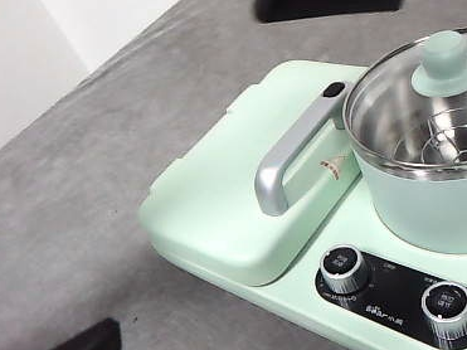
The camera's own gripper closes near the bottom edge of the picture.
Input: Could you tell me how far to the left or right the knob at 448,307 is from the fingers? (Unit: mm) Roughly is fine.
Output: 97 to the right
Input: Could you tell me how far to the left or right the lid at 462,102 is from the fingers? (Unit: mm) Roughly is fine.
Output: 114 to the right
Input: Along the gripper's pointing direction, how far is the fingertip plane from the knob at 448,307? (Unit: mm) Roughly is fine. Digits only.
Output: 213
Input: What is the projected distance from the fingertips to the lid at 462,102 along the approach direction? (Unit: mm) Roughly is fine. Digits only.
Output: 290
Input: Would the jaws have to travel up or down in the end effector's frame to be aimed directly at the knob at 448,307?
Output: down
